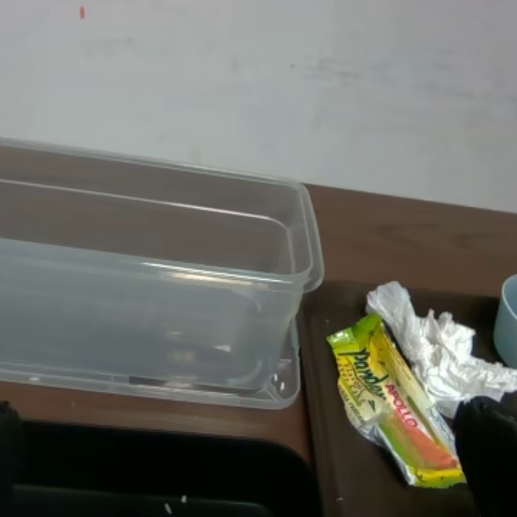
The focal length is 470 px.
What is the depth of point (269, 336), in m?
0.275
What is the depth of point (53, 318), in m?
0.273
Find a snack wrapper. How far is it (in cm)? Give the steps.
Pixel: (394, 415)
Edges: (342, 332), (438, 487)
Apparent size = sqrt((438 - 342)**2 + (487 - 332)**2) = 182 px
Real size ~ 12.2 cm
Distance = focal length * real size / apparent size = 470 * 12.2 / 182 = 31.5 cm
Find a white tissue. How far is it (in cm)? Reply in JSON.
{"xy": [457, 378], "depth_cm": 31.5}
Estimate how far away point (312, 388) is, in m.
0.313
